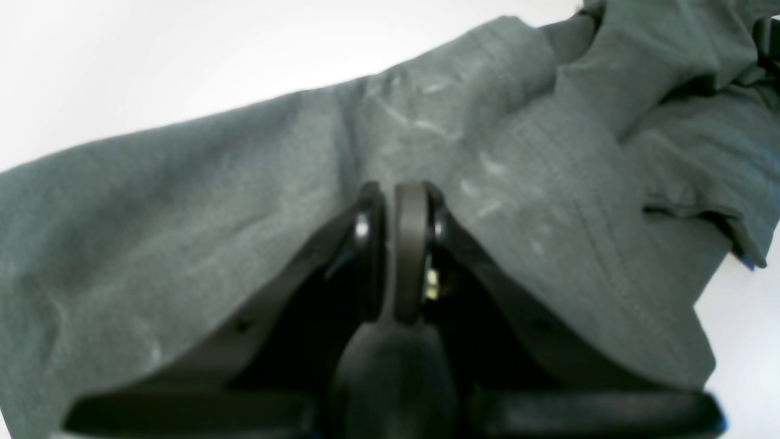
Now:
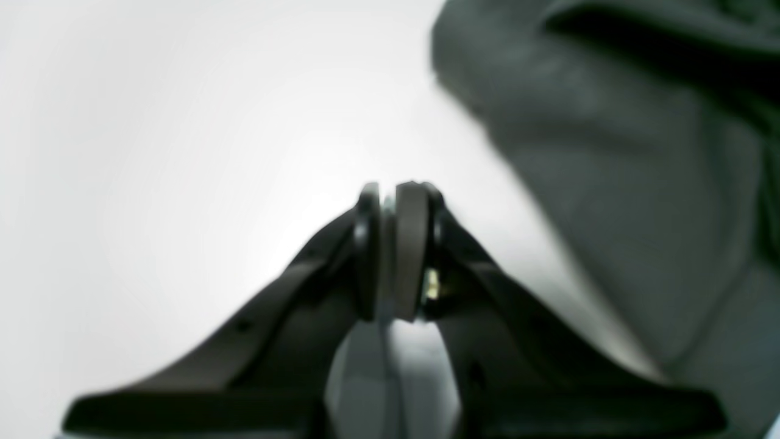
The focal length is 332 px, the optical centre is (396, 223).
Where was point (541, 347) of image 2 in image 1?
on the gripper
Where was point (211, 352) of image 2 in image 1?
on the gripper
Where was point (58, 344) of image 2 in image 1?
out of view
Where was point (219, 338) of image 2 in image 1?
on the gripper
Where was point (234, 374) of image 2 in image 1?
on the gripper
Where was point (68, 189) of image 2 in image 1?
out of view
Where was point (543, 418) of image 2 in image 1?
on the gripper
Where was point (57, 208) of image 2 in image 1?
out of view
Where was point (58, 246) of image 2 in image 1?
out of view
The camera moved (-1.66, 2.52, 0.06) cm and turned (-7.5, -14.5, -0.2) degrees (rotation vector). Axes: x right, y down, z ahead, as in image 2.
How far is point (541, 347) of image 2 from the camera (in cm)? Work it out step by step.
Same point in image 1: it moves with the camera, so can't triangulate
Estimated depth ≈ 5.6 cm
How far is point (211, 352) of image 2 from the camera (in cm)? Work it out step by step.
Same point in image 1: it moves with the camera, so can't triangulate
Estimated depth ≈ 5.4 cm
